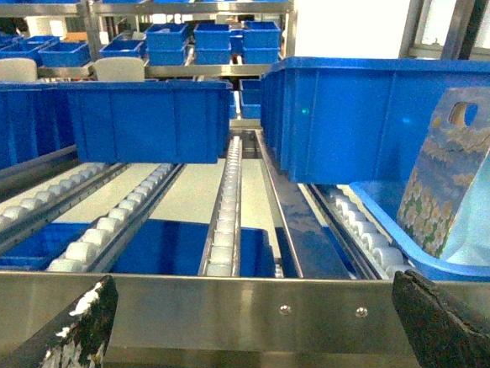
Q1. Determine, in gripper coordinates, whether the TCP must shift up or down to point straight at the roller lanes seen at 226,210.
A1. down

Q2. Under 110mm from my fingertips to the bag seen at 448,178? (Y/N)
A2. N

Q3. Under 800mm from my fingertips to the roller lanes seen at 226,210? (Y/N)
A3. Y

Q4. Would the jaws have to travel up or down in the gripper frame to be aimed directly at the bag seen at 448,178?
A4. down

